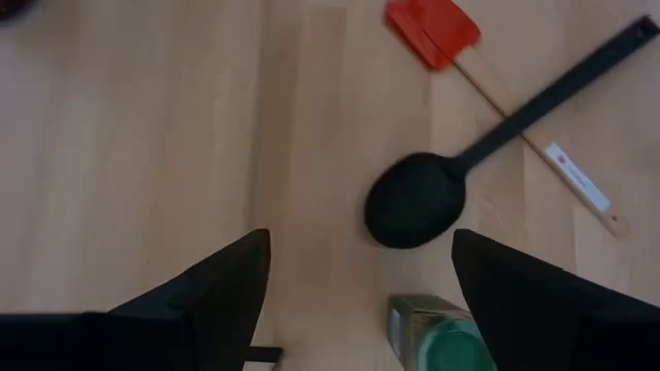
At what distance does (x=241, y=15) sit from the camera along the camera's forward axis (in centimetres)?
16.5

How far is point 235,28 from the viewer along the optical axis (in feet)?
0.537

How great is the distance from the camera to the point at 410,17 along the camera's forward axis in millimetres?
320

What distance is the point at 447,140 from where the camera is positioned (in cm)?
30.9

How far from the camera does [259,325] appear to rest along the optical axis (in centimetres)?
28.1

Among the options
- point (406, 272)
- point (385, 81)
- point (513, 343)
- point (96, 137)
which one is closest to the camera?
point (513, 343)

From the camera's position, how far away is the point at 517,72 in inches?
12.63

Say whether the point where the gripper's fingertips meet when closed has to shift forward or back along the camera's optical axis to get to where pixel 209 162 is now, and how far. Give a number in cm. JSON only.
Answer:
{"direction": "forward", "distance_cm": 4.3}

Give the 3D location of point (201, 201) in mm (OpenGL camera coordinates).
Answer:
(-58, -6, -149)

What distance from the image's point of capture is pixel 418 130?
310 mm

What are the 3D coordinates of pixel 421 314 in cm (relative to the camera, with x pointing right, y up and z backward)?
(5.4, -7.7, -20.3)

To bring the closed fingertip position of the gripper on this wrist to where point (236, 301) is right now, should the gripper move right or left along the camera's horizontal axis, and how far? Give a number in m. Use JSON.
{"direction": "left", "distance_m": 0.033}

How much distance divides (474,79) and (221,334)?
320 mm

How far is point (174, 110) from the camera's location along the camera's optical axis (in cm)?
15.6

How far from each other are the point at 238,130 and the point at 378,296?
0.195 m

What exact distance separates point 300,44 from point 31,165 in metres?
0.241

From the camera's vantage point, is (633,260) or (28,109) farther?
(633,260)

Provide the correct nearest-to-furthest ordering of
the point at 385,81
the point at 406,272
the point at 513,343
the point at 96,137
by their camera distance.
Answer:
the point at 513,343 < the point at 96,137 < the point at 406,272 < the point at 385,81

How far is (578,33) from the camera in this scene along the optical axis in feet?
1.081

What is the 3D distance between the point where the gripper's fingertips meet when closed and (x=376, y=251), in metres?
0.188

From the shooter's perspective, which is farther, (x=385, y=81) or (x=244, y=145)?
(x=385, y=81)

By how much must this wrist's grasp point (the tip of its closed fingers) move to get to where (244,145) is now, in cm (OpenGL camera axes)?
(-5.0, 3.9, -4.4)

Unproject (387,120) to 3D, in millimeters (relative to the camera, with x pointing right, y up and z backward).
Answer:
(51, 64, -312)

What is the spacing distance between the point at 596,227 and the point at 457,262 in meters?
0.277

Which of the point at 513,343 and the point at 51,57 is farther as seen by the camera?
the point at 51,57

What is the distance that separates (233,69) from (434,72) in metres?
0.223
